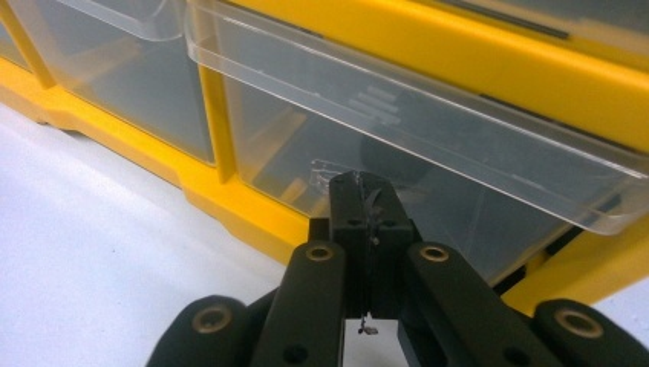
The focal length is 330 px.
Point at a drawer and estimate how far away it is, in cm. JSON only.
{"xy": [501, 178], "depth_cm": 7.4}
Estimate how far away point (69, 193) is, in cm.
16.7
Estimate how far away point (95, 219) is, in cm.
15.9
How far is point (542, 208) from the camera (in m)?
0.073
